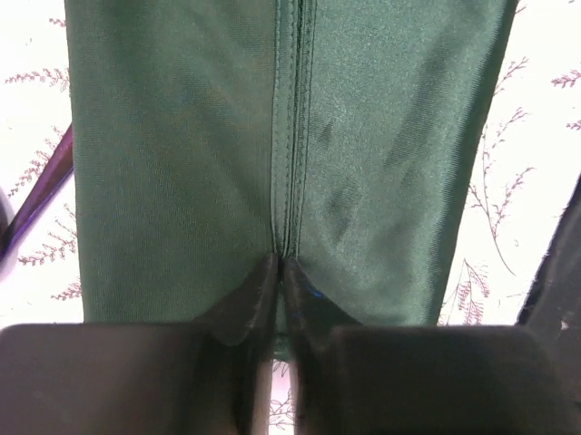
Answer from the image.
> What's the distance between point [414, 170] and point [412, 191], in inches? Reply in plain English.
The direct distance between point [414, 170] and point [412, 191] works out to 0.3 in.
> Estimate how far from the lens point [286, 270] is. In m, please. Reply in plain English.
From where the picture was taken, point [286, 270] is about 0.124 m away.
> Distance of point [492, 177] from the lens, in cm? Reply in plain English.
Along the camera's viewing axis, point [492, 177] is 15.0 cm out.
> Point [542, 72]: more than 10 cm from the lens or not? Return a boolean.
True
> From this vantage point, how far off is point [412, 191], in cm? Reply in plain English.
The camera sees point [412, 191] at a depth of 14.6 cm.
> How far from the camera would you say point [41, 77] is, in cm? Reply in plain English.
Looking through the camera, point [41, 77] is about 13.0 cm away.
